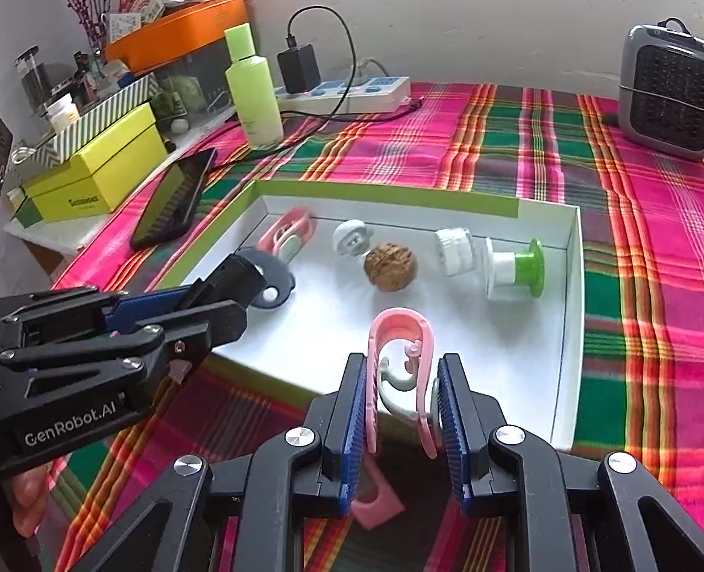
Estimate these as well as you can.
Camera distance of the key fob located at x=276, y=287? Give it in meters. Estimated at 0.231 m.
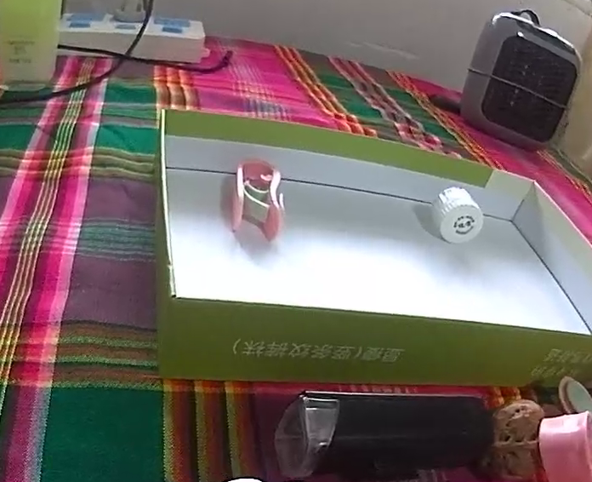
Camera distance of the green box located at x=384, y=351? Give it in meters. Estimated at 0.175 m.
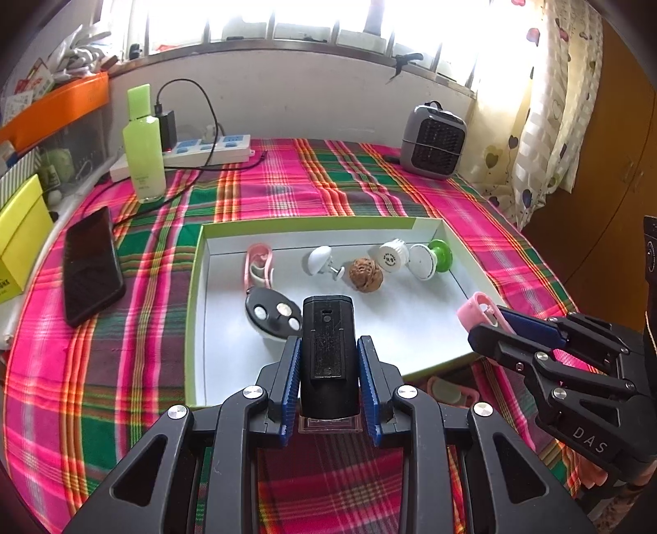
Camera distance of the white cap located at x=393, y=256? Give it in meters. Estimated at 0.219 m.
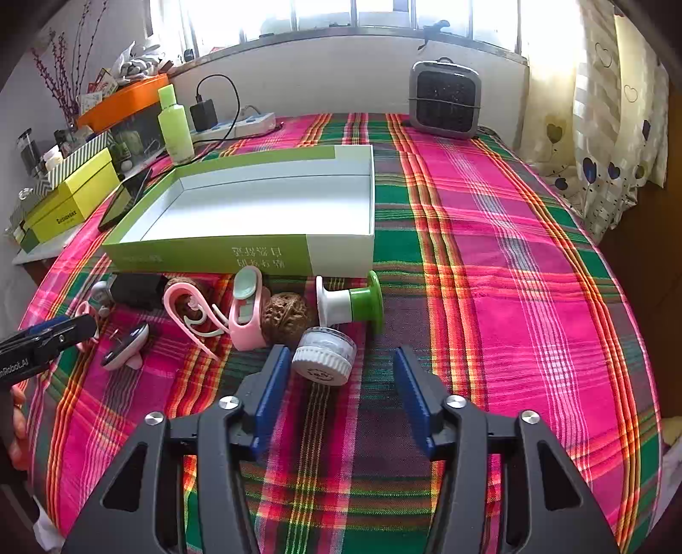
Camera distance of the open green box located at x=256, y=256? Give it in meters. Estimated at 0.160 m.
